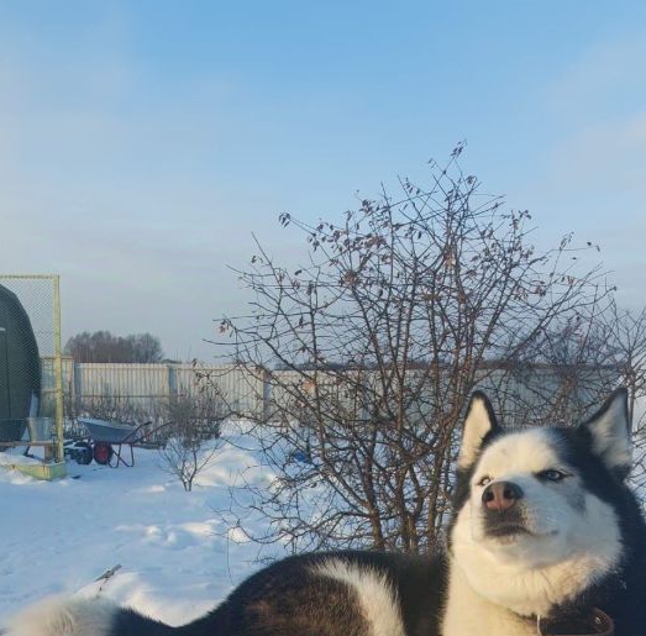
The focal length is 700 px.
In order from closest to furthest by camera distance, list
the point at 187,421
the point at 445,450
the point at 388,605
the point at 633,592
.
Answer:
the point at 633,592 < the point at 388,605 < the point at 445,450 < the point at 187,421

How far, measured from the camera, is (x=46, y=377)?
1568 cm

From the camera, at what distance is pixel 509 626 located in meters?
1.80

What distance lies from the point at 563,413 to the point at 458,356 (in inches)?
33.4

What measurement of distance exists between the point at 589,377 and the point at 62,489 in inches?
401

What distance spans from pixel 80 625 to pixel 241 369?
2.51 metres

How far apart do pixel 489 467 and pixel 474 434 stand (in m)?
0.25

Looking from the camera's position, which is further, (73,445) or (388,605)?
(73,445)

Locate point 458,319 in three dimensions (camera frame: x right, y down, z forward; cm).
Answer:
(82, 1, 431)

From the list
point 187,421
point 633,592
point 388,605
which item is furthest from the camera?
point 187,421

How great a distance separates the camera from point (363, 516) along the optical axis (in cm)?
447

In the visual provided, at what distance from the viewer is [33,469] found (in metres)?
12.7

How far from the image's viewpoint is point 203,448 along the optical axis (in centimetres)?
1600

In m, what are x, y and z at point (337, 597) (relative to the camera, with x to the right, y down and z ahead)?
(0.04, 0.85, 2.13)

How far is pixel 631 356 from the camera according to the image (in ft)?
17.1

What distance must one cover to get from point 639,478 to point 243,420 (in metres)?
2.89

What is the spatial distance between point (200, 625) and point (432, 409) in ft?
7.61

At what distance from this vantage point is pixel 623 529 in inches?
72.4

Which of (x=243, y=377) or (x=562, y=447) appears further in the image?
(x=243, y=377)

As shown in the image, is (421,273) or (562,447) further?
(421,273)

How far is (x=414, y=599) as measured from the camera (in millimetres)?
2189

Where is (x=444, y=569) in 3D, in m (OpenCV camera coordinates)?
(0.38, 0.80, 2.24)

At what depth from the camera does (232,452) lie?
51.5ft
